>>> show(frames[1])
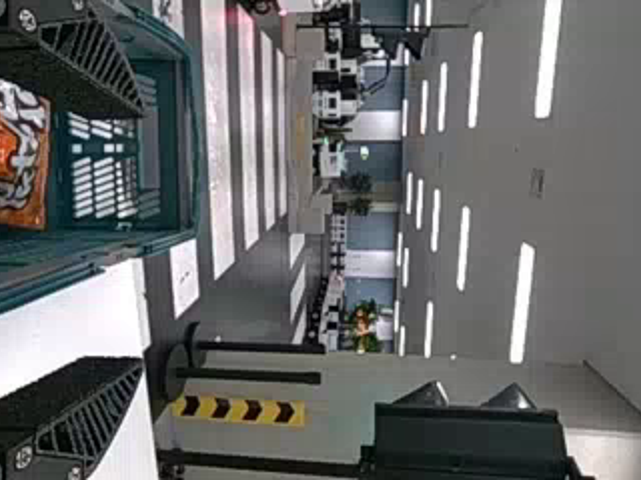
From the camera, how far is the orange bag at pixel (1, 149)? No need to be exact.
0.3 m.
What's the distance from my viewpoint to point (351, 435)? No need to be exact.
2.5 m.
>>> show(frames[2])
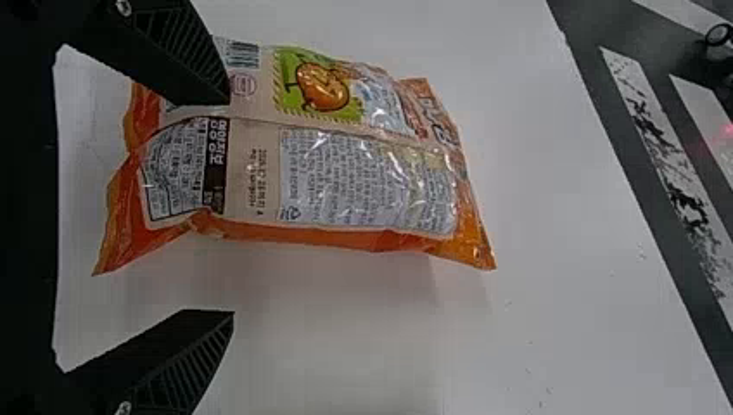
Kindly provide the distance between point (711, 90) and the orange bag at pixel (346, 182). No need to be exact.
3.9 m.
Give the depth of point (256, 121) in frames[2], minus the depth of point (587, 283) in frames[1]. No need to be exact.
-2.9 m.
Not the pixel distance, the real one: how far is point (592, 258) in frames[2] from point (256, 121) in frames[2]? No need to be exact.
0.3 m.
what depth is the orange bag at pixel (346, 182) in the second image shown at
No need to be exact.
0.2 m.
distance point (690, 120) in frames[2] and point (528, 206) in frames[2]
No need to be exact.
3.0 m.
